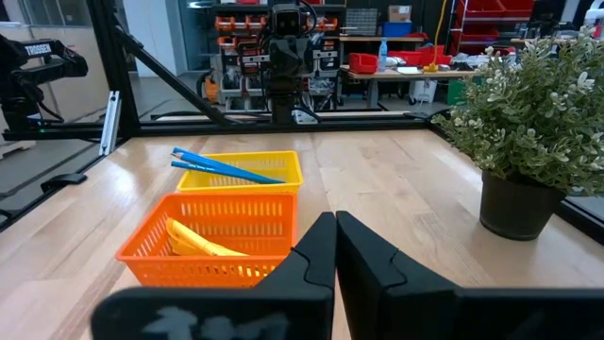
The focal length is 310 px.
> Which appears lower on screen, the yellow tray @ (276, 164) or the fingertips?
The fingertips.
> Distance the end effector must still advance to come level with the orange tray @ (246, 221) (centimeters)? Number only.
21.7
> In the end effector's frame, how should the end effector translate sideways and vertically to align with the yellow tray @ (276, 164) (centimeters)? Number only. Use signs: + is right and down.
-5.3, 9.6
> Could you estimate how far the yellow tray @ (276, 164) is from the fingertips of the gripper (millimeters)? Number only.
354
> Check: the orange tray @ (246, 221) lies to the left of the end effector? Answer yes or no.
Yes.
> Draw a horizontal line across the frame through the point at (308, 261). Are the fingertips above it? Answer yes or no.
Yes.
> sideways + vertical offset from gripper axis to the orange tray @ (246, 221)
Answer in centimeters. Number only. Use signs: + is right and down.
-7.7, 12.4
